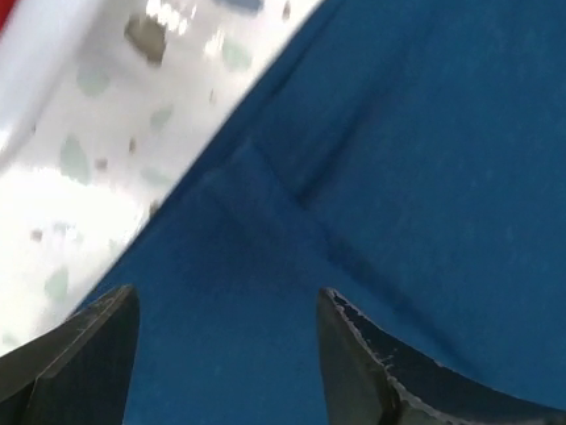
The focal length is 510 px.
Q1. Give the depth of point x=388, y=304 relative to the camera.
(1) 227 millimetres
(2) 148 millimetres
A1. 1

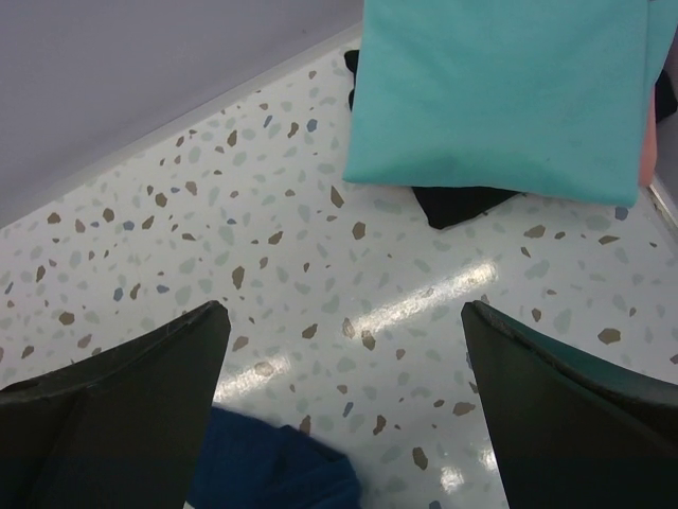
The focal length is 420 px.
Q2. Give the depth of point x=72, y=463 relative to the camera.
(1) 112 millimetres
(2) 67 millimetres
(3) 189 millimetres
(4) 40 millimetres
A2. 2

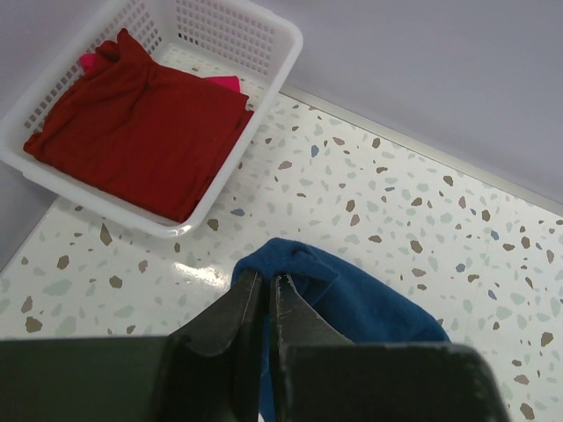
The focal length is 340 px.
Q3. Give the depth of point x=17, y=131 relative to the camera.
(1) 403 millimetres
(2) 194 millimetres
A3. 1

